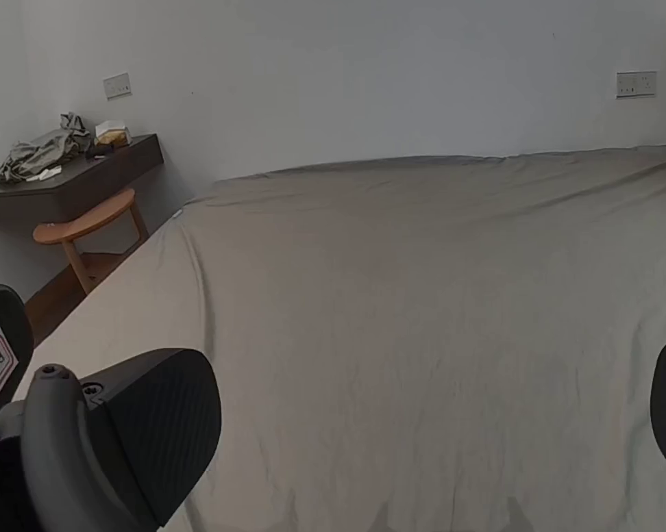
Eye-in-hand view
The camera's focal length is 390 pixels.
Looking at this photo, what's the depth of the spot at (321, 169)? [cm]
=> approx. 151.7 cm
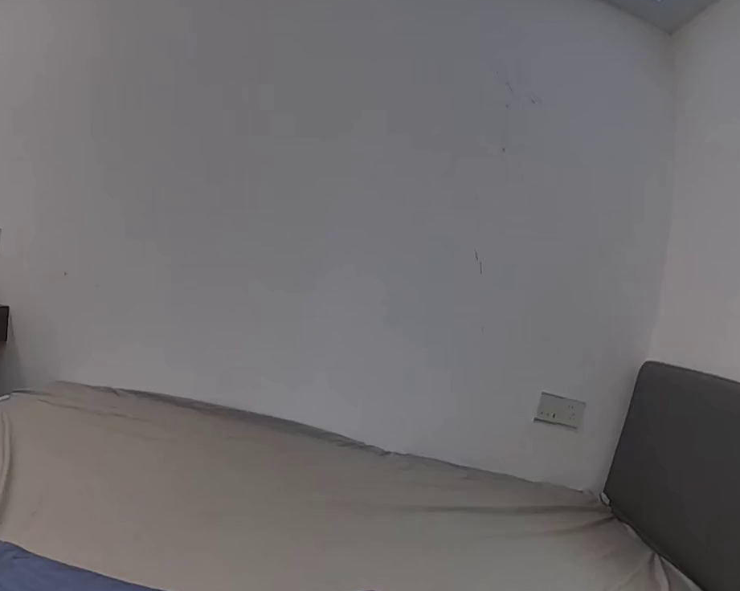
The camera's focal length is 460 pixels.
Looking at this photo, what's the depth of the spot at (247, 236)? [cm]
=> approx. 142.8 cm
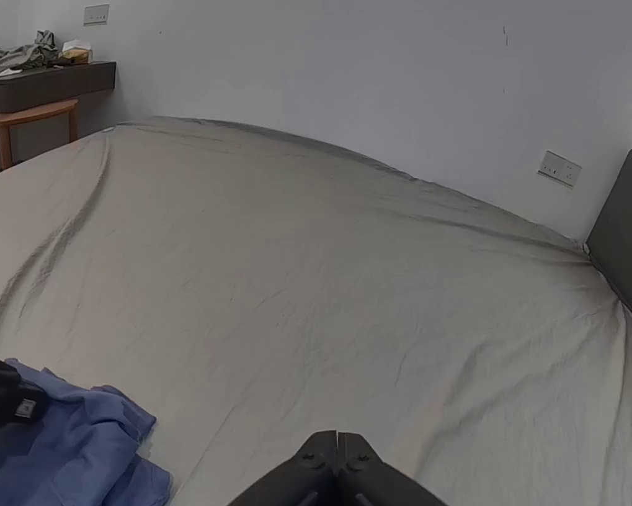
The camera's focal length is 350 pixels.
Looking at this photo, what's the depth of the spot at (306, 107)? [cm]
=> approx. 134.2 cm
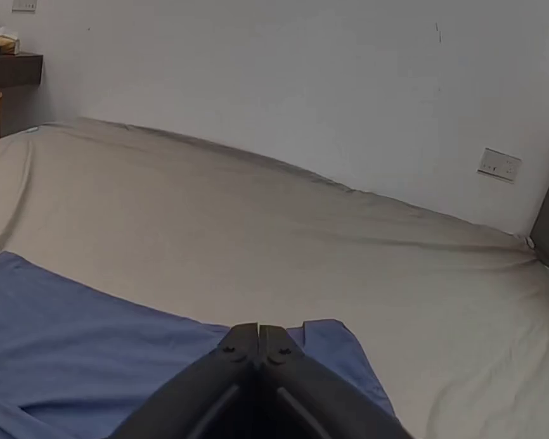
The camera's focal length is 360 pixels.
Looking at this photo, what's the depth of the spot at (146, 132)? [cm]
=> approx. 137.0 cm
